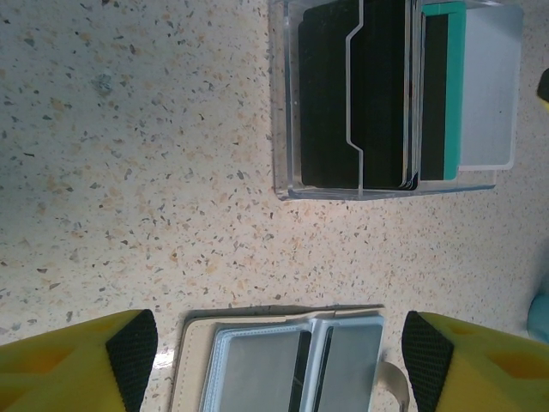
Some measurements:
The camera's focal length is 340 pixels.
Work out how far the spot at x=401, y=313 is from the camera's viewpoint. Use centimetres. 27 centimeters.
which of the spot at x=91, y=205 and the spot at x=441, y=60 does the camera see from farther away The spot at x=441, y=60.
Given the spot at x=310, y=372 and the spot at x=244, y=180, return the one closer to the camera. The spot at x=244, y=180.
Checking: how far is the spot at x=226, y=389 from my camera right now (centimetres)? 17 centimeters.
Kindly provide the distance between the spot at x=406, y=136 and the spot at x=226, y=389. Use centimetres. 15 centimeters.
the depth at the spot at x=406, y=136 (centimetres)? 15 centimeters.
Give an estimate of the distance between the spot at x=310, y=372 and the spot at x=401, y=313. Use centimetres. 10 centimeters.
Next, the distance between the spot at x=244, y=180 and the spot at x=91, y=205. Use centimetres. 7 centimeters.
